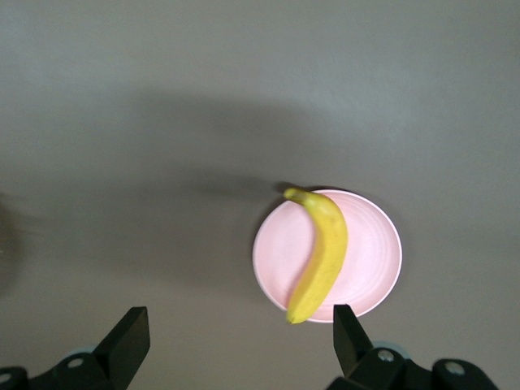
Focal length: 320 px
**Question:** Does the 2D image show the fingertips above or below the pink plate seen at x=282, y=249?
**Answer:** In the 2D image, the fingertips are below the pink plate seen at x=282, y=249.

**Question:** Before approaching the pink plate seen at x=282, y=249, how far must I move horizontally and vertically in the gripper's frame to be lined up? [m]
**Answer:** You'd move 0.042 m to the right and 0.048 m down.

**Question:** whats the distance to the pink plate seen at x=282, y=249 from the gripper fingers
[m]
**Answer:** Something like 0.283 m.

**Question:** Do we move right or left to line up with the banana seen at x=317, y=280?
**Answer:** My answer: right.

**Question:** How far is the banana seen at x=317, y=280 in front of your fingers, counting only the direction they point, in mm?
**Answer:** Around 243 mm to go.

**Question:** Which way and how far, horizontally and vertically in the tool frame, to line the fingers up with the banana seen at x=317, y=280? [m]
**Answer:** The sideways and vertical offset from the gripper's axis to the banana seen at x=317, y=280 is 0.086 m to the right and 0.080 m down.

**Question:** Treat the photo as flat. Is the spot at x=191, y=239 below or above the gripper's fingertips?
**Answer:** In the photo, the spot at x=191, y=239 is above the gripper's fingertips.

